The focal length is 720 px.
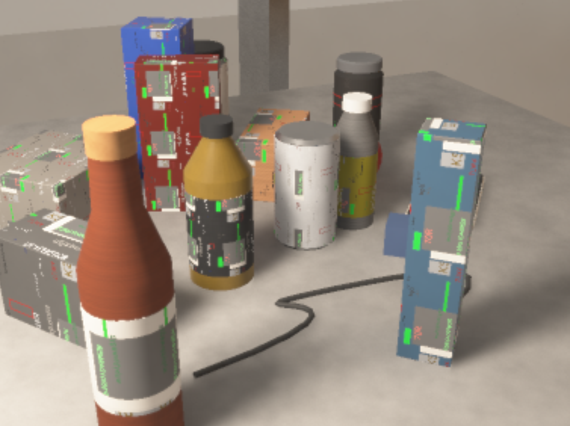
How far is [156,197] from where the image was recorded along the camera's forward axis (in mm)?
825

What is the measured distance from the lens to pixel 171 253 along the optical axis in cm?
74.6

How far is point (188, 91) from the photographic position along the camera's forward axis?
771 millimetres

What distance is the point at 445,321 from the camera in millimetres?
563

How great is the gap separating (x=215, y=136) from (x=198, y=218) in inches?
3.02

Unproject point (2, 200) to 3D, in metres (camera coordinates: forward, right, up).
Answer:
(0.765, -0.304, 0.014)

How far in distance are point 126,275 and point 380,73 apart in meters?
0.574

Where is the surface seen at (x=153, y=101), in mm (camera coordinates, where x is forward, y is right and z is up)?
(775, -142, 120)

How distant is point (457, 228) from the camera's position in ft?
1.731

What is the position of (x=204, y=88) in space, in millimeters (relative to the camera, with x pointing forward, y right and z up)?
(770, -86, 134)

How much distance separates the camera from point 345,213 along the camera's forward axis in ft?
2.585

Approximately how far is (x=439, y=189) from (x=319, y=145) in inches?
7.93

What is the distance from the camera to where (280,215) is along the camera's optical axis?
0.746m

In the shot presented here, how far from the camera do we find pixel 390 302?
66.5cm

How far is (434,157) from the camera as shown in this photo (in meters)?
0.511
